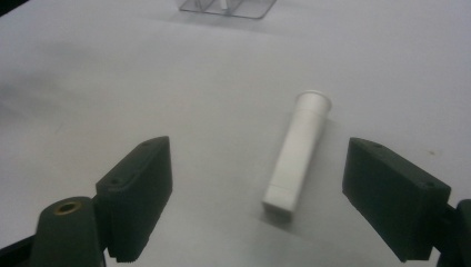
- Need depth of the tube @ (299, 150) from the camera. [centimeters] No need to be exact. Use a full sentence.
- In camera coordinates, the tube @ (299, 150) has a depth of 15 cm.
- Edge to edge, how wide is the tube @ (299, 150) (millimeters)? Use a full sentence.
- The tube @ (299, 150) measures 19 mm across.
